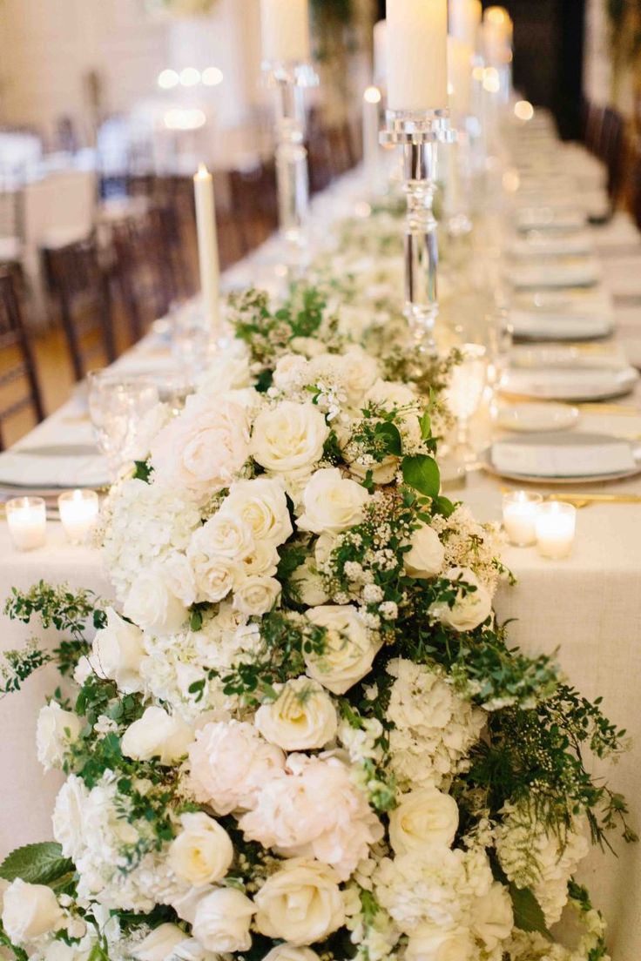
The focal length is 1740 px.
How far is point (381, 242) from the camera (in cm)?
371.2
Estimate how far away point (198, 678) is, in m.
1.973
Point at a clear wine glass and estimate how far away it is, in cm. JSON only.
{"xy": [467, 396], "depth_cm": 248.9}
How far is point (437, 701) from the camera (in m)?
1.978
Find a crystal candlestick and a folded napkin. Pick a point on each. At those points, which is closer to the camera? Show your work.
Crystal candlestick: at (419, 211), depth ≈ 246.2 cm
Folded napkin: at (559, 325), depth ≈ 337.6 cm
Compare the depths: 246.2 < 337.6
Answer: crystal candlestick
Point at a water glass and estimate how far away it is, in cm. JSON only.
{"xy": [119, 413], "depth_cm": 242.4}
